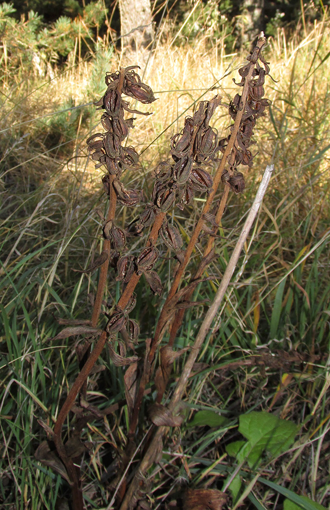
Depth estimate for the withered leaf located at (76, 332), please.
10.5 in
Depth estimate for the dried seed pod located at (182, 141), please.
9.6 in
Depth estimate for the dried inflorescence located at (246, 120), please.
11.3 in
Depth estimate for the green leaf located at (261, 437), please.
13.1 in
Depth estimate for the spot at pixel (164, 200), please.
9.6 in
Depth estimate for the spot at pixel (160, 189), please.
9.7 in
